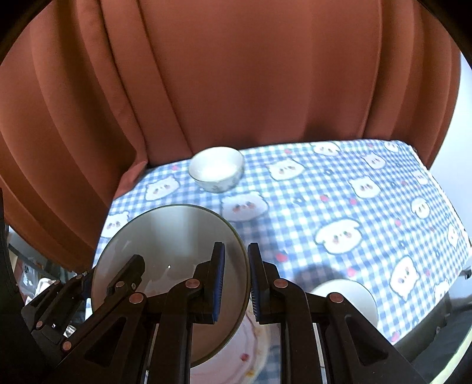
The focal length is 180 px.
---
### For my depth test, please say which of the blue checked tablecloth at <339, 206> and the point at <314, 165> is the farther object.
the point at <314, 165>

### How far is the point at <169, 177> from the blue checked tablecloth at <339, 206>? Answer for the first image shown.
451 millimeters

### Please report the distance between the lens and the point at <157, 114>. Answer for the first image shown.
379 millimeters

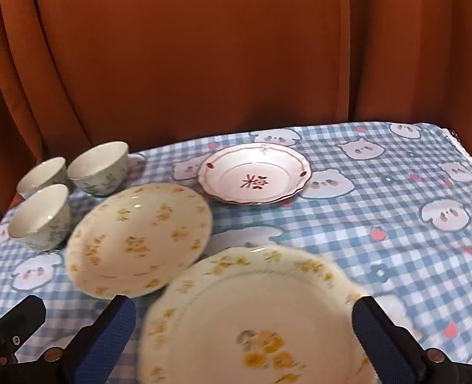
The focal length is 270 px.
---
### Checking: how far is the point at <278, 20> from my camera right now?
438 millimeters

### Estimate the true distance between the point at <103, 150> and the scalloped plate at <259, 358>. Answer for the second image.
460 millimeters

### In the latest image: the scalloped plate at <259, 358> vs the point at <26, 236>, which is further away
the point at <26, 236>

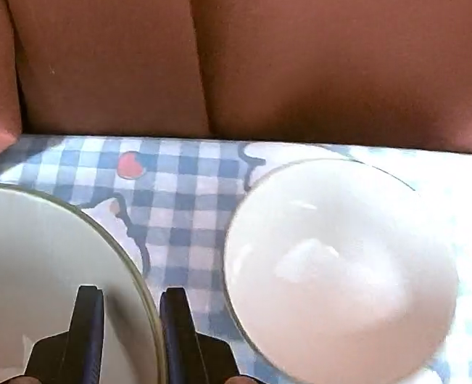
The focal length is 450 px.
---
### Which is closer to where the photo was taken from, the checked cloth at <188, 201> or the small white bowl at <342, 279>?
the small white bowl

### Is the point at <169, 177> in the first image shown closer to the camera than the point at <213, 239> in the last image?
no

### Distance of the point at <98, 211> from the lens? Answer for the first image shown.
522 millimeters

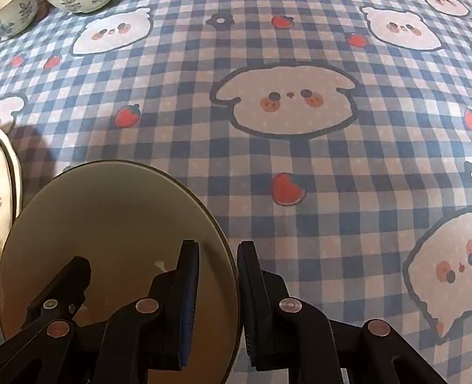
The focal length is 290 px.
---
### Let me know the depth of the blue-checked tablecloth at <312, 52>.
239 millimeters

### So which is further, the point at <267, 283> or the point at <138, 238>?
the point at <138, 238>

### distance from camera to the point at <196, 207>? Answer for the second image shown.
347 millimeters

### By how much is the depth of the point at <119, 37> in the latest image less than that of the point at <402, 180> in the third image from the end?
146 millimeters

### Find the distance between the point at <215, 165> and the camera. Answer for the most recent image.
202 millimeters

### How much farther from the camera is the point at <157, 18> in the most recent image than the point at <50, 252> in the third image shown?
160 millimeters

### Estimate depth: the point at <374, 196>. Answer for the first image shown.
375 millimeters

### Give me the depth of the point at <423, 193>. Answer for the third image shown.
320 millimeters

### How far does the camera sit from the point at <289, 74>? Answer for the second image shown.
516 millimeters

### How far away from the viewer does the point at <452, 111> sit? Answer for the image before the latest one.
313 millimeters

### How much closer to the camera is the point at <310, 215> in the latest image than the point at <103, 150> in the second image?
292 millimeters

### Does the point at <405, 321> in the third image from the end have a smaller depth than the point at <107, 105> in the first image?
yes

